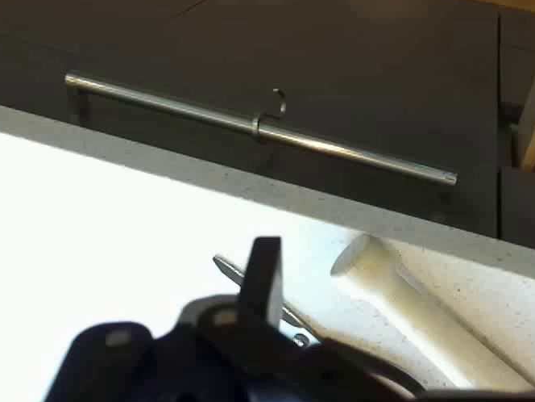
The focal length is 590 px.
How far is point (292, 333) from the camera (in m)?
0.460
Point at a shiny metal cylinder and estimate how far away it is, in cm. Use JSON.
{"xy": [258, 126], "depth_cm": 46.4}
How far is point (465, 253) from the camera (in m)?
0.402
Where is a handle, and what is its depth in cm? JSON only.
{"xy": [376, 282], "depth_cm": 38.2}
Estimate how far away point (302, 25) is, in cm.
80.0
